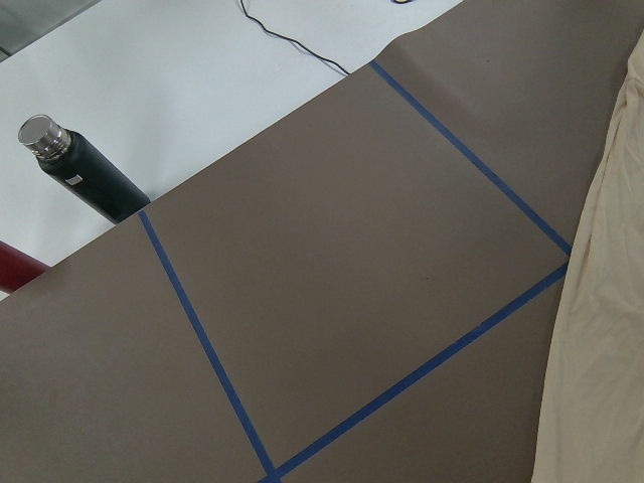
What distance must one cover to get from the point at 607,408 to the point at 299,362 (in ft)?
1.024

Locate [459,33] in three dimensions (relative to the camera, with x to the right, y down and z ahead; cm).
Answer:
(20.0, -30.8, 68.3)

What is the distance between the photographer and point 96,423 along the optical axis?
54.8 centimetres

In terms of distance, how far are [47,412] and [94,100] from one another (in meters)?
0.634

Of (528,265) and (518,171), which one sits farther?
(518,171)

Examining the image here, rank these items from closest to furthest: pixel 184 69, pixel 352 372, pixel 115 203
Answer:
1. pixel 352 372
2. pixel 115 203
3. pixel 184 69

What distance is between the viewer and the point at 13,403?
0.581 metres

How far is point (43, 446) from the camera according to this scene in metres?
0.549

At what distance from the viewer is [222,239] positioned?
61.9cm

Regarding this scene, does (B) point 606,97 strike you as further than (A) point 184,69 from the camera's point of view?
No

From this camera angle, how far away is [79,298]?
2.054 feet

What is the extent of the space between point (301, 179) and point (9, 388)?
459 mm

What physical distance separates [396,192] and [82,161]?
1.416ft

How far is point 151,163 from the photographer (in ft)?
2.756

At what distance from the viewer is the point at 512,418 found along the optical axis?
464mm

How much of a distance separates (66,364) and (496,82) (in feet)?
2.204

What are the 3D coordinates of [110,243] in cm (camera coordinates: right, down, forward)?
(-29.7, -0.2, 65.5)

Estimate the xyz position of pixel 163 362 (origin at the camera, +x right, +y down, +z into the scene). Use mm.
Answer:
(-191, 142, 563)

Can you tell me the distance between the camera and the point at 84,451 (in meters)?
0.537

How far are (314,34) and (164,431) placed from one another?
72.8cm

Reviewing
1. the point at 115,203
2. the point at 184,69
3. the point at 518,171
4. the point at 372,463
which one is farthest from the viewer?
the point at 184,69

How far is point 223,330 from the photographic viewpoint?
1.854ft

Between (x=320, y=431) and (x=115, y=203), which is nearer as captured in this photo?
(x=320, y=431)
